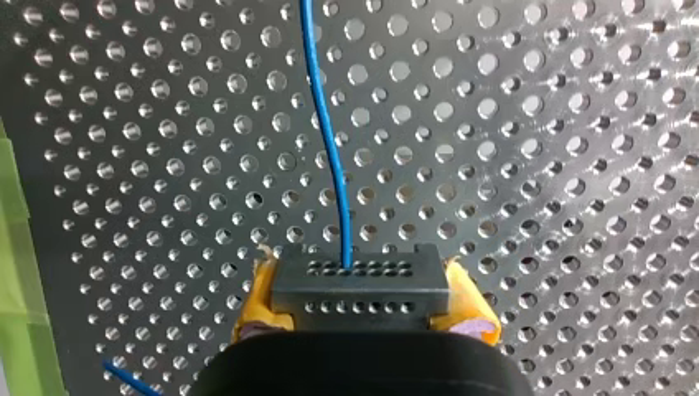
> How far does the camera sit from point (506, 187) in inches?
9.6 inches
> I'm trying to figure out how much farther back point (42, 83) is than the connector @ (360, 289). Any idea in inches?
5.7 inches
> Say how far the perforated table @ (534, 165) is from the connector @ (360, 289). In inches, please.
6.2 inches
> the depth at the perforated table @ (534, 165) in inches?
9.4 inches
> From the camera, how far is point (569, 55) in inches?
8.7 inches
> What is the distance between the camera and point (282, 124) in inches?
9.8 inches
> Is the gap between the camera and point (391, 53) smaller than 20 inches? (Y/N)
Y
